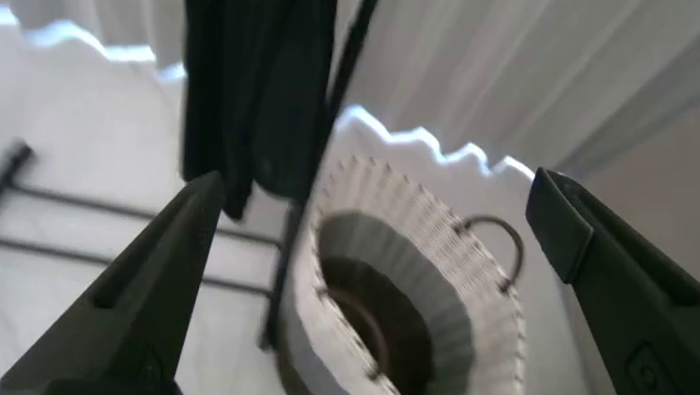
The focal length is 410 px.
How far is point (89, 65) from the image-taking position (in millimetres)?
1235

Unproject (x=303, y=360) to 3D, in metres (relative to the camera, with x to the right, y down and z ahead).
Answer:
(-0.083, 0.292, 0.739)

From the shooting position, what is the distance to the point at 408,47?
1165 mm

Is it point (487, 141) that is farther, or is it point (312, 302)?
point (487, 141)

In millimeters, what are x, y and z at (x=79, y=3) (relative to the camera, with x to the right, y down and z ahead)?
(-771, -553, 1141)

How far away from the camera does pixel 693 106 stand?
3.544 ft

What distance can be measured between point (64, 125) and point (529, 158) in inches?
58.00

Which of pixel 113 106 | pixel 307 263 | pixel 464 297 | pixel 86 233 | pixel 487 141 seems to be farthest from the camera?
pixel 487 141

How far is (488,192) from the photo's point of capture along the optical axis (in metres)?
1.446

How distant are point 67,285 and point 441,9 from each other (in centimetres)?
112.8

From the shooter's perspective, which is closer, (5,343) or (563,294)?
(5,343)

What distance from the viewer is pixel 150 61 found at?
1.273 meters

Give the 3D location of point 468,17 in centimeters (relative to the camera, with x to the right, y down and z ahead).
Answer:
(31.1, -47.3, 106.9)

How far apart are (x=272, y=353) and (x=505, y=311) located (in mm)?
545

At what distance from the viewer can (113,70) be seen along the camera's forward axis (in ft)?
4.120

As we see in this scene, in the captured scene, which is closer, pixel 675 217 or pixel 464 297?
pixel 464 297

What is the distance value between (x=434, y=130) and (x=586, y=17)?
0.537 meters

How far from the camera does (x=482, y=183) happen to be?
145.7cm

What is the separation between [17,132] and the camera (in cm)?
107.0

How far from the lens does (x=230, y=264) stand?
1049mm

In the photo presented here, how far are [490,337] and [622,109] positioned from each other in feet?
2.991

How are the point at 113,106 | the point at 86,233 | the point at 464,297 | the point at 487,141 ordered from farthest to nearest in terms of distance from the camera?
the point at 487,141, the point at 113,106, the point at 86,233, the point at 464,297

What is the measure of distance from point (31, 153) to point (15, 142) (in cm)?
6.2
